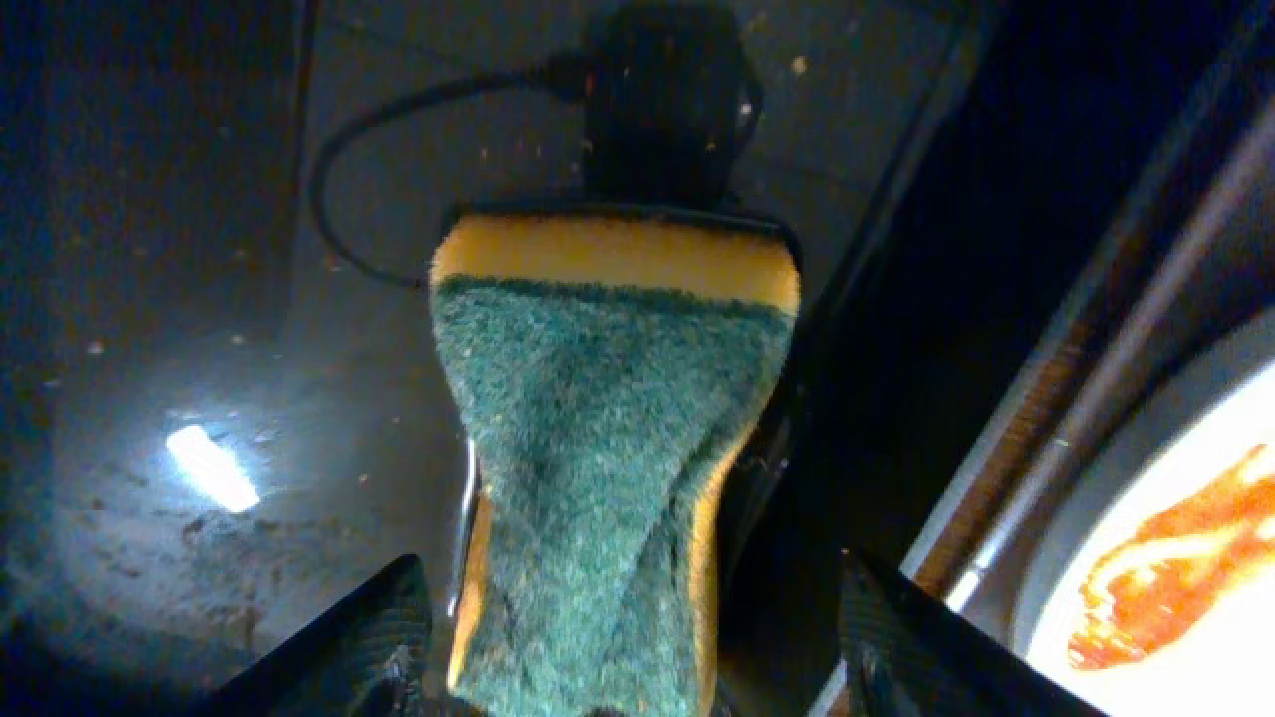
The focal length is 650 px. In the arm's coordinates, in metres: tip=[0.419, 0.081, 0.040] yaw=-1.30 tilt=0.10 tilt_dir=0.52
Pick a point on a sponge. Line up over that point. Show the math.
Sponge: at (596, 459)
Going straight down, the gripper lands at: (636, 543)
Gap right in the image ≈ -0.007 m
Gap up in the image ≈ 0.016 m
Image right, in the arm's axes = (cos(yaw), sin(yaw)) = (cos(-1.30), sin(-1.30)) = (0.267, -0.964)
Image up, in the arm's axes = (-sin(yaw), cos(yaw)) = (0.964, 0.267)
Move = gap right × image right + gap up × image up = -0.007 × (0.267, -0.964) + 0.016 × (0.964, 0.267) = (0.014, 0.011) m
New position = tip + move = (0.419, 0.081) + (0.014, 0.011) = (0.433, 0.092) m
Length of the move = √(0.014² + 0.011²) = 0.018 m
Lined up before moving (within 0.02 m)? 0.018 < 0.02, so yes
